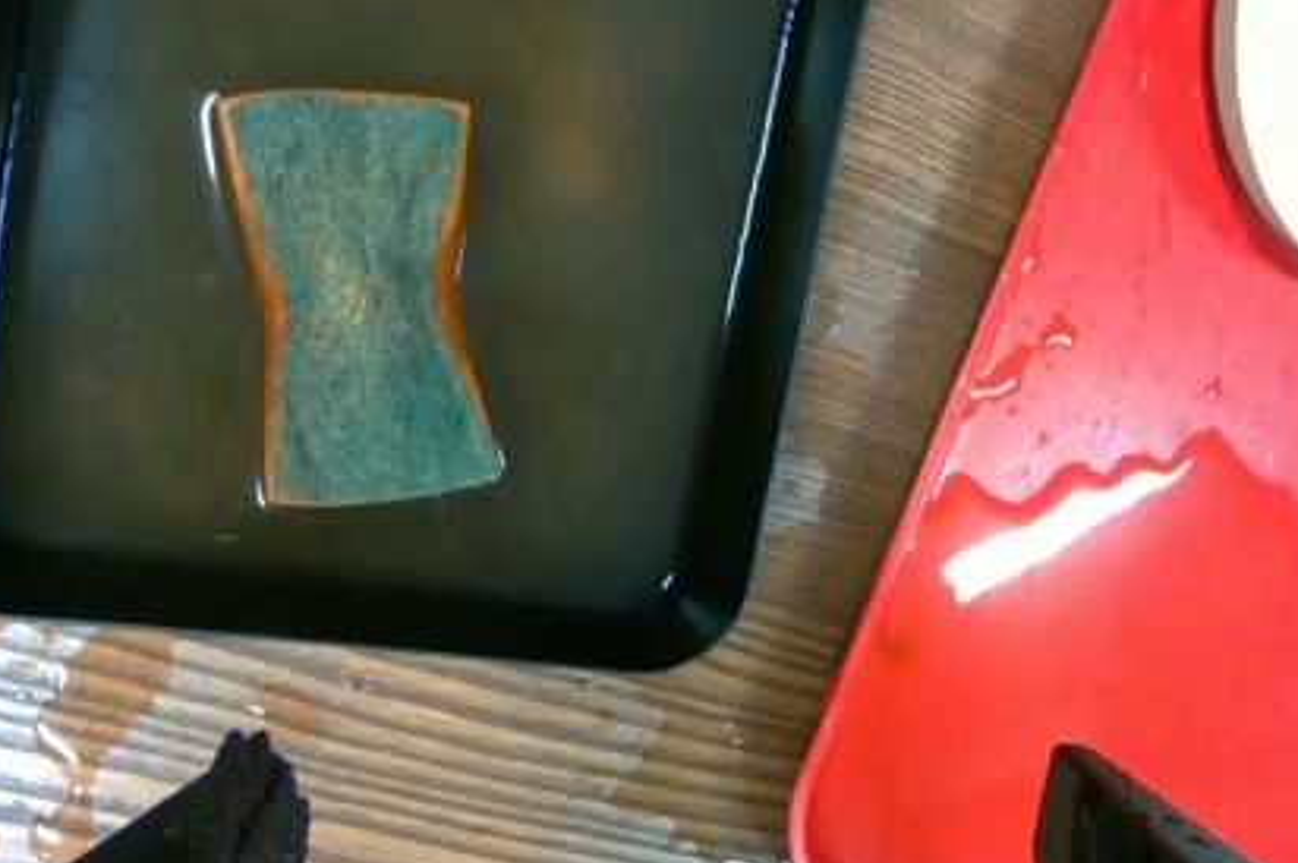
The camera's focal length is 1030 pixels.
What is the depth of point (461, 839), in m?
0.283
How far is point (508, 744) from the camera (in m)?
0.283
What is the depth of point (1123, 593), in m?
0.339
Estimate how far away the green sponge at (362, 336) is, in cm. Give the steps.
Actual size: about 9.0 cm
Endpoints: (341, 92), (378, 503)
Size in pixels = sqrt((378 - 341)^2 + (503 - 92)^2) = 413 px
Depth = focal length * actual size / size in pixels = 1030 * 9.0 / 413 = 22.4 cm
